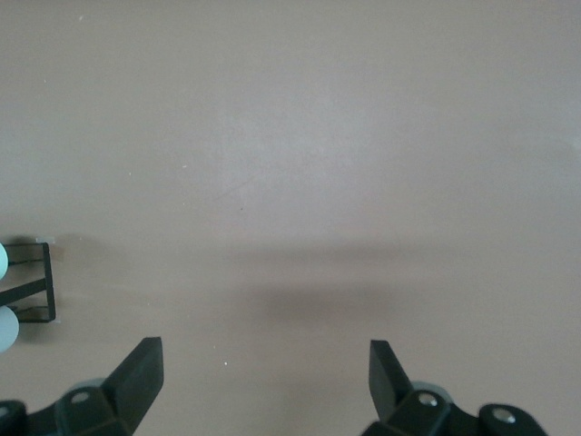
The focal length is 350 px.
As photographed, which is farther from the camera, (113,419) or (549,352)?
(549,352)

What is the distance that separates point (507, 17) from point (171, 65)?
51.2cm

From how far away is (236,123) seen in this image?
54.4cm

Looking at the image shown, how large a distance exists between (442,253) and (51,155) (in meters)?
0.643

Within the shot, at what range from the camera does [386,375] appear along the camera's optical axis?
0.392 feet

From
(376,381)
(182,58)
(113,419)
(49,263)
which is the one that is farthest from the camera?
(49,263)

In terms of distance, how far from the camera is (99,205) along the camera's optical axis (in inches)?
22.15

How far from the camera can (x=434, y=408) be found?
10.0 cm

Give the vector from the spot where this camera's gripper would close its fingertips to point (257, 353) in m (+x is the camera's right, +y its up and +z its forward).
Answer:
(-0.048, -0.162, 0.414)

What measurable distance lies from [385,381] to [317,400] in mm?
522

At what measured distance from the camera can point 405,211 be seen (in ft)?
1.800

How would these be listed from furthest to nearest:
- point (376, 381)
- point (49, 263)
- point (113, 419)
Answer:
1. point (49, 263)
2. point (376, 381)
3. point (113, 419)

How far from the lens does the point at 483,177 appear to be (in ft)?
1.773

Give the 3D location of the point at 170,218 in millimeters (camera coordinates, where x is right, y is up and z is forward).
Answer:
(-196, 2, 561)

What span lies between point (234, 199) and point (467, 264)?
383 millimetres

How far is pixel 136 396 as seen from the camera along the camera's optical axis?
125 mm

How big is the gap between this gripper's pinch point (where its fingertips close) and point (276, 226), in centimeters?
39.6

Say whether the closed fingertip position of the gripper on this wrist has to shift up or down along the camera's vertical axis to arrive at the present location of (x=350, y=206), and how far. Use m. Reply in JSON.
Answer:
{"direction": "up", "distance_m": 0.080}

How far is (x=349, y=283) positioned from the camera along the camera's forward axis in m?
0.562

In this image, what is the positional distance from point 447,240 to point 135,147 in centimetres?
51.2

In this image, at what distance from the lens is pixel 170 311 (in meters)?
0.575

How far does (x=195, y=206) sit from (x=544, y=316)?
0.584 metres

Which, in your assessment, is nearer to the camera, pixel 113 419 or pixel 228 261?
pixel 113 419

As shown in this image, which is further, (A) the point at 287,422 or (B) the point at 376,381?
(A) the point at 287,422

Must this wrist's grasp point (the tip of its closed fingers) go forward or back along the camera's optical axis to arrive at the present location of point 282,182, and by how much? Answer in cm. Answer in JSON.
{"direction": "forward", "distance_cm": 38.6}

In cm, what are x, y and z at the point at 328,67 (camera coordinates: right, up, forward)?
(5.4, 23.1, 53.2)

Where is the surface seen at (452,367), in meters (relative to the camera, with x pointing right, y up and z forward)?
(0.261, -0.242, 0.569)
